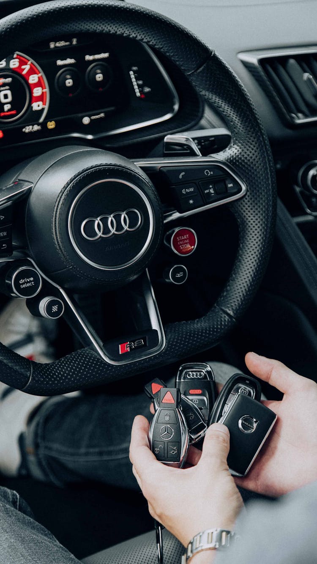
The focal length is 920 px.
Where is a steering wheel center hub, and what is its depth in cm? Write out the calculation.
Location: (91, 218)
Endpoints: (53, 149), (127, 281)
Size in the image = sqrt((127 - 53)^2 + (281 - 149)^2) = 151 px
Actual size: about 14.0 cm
Depth = focal length * actual size / size in the image = 920 * 14.0 / 151 = 85.3 cm
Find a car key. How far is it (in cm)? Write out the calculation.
Location: (246, 431)
Endpoints: (239, 475), (251, 398)
Size in the image = sqrt((251 - 239)^2 + (475 - 398)^2) = 78 px
Actual size: about 7.5 cm
Depth = focal length * actual size / size in the image = 920 * 7.5 / 78 = 88.5 cm
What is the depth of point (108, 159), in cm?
85.6
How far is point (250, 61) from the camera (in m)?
1.101
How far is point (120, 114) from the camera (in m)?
1.012
